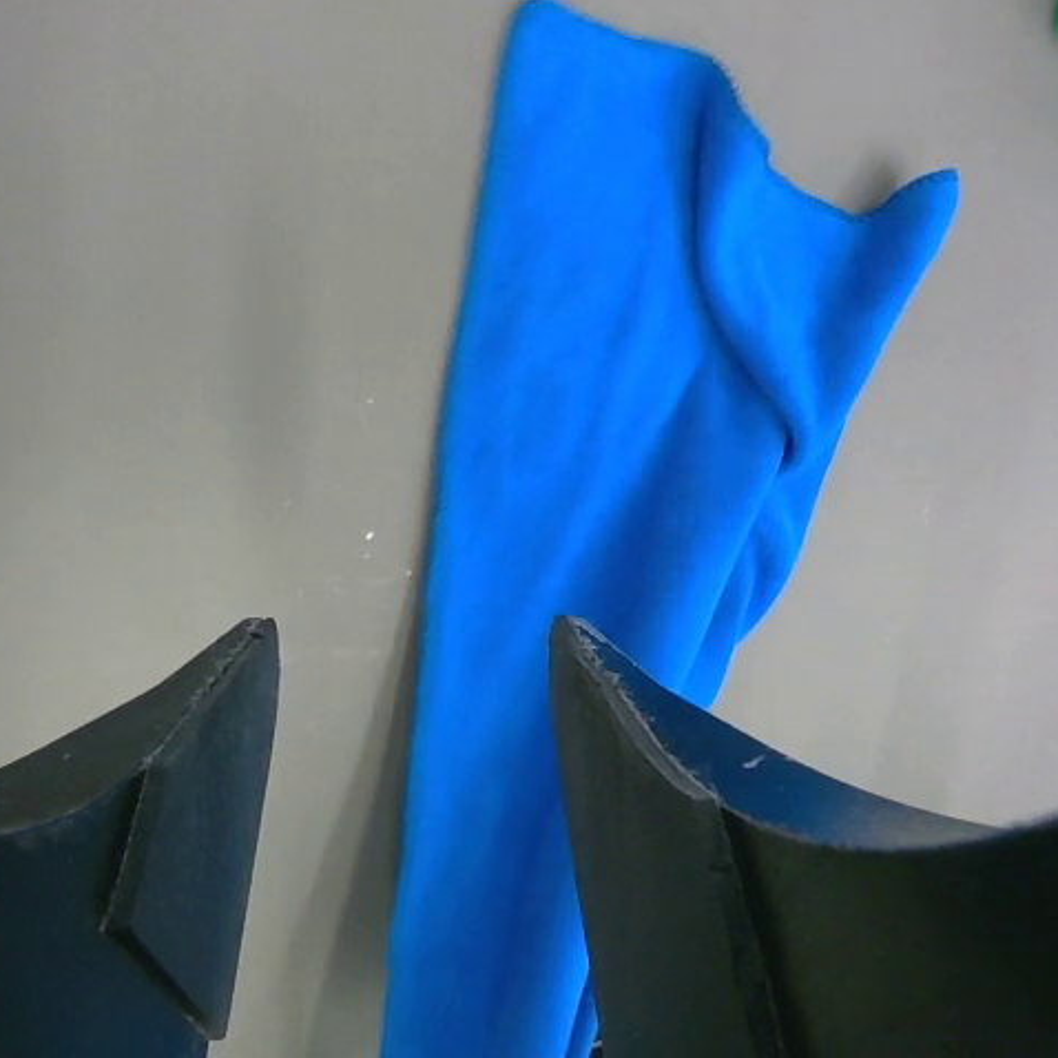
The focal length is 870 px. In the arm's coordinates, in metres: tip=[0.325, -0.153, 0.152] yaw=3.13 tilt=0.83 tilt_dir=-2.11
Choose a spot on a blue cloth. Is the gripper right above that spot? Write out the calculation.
Blue cloth: pixel (676, 322)
Going straight down, the gripper lands at: (206, 521)
Error right in the image ≈ 0.179 m
Error up in the image ≈ 0.062 m
Image right, in the arm's axes = (cos(yaw), sin(yaw)) = (cos(3.13), sin(3.13)) = (-1.000, 0.012)
Image up, in the arm's axes = (-sin(yaw), cos(yaw)) = (-0.012, -1.000)
Move = error right × image right + error up × image up = 0.179 × (-1.000, 0.012) + 0.062 × (-0.012, -1.000) = (-0.180, -0.060) m
Target = tip + move = (0.325, -0.153) + (-0.180, -0.060) = (0.145, -0.213) m
Distance to move = √((-0.180)² + (-0.060)²) = 0.190 m
Lined up (within 0.02 m)? 0.190 ≥ 0.02, so no
